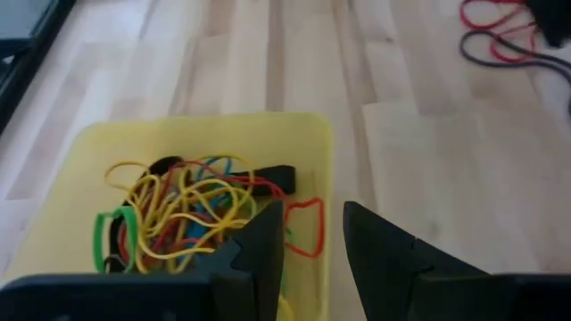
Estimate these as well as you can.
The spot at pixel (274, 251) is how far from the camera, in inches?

3.0 inches

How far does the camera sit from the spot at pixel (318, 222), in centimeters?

20.8 centimeters

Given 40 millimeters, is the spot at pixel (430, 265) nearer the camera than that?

No

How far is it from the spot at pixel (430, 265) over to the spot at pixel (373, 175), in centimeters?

16.1 centimeters

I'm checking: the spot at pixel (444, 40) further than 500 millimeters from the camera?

No

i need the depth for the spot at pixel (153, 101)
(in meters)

0.303 meters

